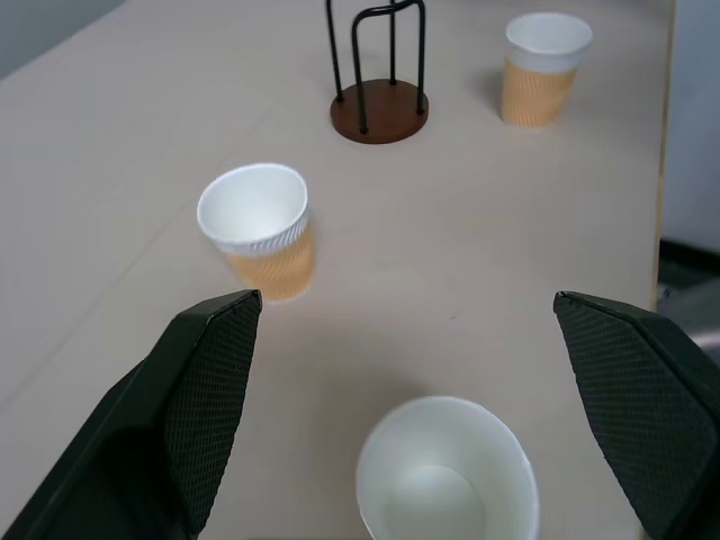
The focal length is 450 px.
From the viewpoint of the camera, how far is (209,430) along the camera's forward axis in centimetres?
7.3

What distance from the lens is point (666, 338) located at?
0.234 feet

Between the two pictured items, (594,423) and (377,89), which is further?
(377,89)

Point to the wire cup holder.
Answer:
(379,104)

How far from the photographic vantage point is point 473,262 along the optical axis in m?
0.352

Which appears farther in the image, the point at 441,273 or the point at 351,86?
the point at 351,86

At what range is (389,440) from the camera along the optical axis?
0.215 meters

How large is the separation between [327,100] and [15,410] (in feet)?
1.347

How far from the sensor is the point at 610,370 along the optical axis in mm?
82

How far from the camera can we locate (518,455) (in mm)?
182

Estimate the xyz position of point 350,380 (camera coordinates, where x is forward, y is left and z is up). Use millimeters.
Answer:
(301, 7, -74)

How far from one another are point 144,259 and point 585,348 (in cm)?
37.6

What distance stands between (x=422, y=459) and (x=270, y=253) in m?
0.155

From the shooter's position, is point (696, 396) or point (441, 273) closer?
point (696, 396)

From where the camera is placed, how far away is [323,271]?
1.185 ft

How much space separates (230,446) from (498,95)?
1.606 feet

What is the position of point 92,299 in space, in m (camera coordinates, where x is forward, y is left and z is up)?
(0.363, 0.221, -0.023)

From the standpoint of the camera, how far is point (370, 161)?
436 mm
